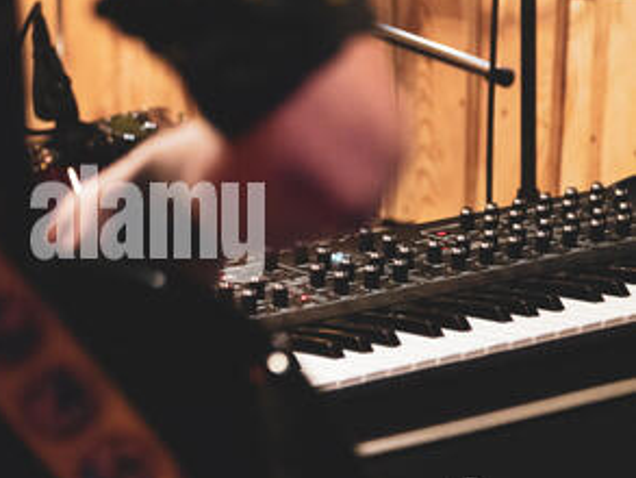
Need depth of the black piano key at (400, 322) from the camera.
2.11 m, roughly.

